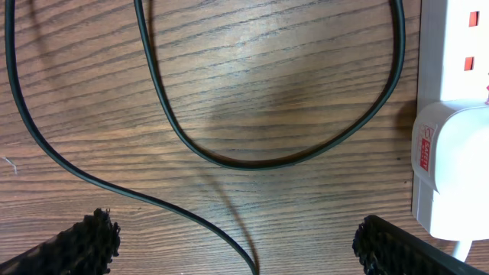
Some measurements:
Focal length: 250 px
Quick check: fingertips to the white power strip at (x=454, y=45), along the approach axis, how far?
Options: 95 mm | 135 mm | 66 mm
66 mm
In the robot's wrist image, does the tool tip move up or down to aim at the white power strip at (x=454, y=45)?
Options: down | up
up
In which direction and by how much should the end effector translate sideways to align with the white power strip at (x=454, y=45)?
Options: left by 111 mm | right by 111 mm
right by 111 mm
